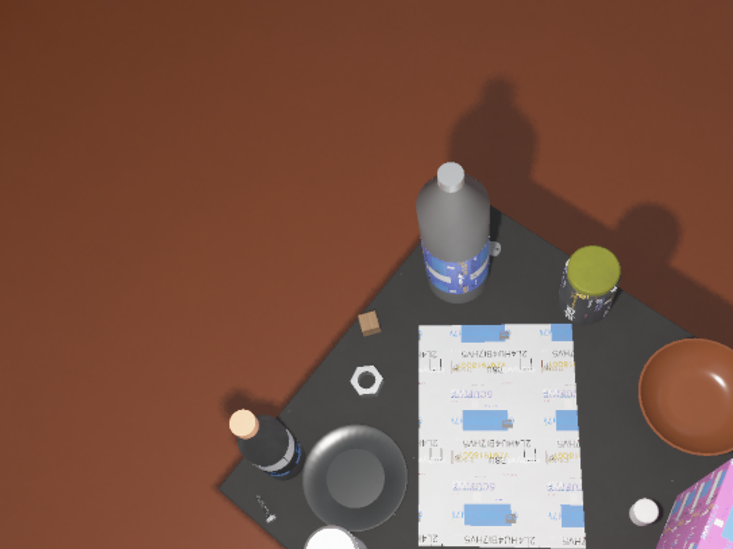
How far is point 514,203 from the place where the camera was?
2070mm

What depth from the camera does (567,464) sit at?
1.186 metres

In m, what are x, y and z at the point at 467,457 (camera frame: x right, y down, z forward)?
(0.134, 0.243, 1.204)

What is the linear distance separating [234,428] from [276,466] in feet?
0.431

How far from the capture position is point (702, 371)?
120.3 cm

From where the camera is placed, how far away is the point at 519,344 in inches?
49.26

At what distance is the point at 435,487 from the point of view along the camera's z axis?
3.920 ft

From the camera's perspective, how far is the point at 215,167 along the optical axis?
7.213 feet

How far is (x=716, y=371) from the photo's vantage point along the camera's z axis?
119.7cm

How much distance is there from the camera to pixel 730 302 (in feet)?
6.324

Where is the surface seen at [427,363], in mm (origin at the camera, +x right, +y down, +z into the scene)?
(84, 123, 1257)

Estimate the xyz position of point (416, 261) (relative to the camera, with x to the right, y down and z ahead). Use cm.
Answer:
(7.2, -2.0, 131.4)

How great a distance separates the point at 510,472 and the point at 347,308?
886mm

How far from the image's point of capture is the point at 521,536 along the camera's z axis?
1160 mm
